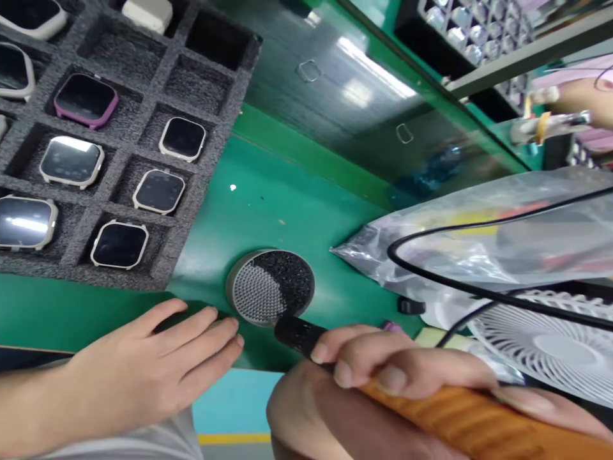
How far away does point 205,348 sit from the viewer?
6.09 inches

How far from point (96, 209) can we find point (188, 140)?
0.147 meters

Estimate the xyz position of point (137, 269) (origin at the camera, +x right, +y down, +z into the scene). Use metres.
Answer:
(-0.135, 0.047, 0.134)

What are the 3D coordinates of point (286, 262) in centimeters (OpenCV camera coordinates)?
(-2.4, 5.2, 26.3)

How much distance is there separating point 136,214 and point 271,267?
173 millimetres

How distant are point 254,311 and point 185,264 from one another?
0.362 feet

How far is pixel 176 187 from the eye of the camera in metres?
0.150

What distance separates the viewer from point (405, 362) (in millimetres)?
157

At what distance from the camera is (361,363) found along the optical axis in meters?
0.159

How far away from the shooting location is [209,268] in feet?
0.690

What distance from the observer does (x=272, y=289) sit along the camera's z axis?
25.9 cm

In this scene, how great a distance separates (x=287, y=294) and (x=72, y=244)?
0.806 ft

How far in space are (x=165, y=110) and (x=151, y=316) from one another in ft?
0.824

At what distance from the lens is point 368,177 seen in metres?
0.420

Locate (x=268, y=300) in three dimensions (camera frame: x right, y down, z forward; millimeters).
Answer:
(-43, 113, 254)

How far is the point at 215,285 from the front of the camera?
0.212m

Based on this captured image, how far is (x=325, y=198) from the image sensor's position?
339mm
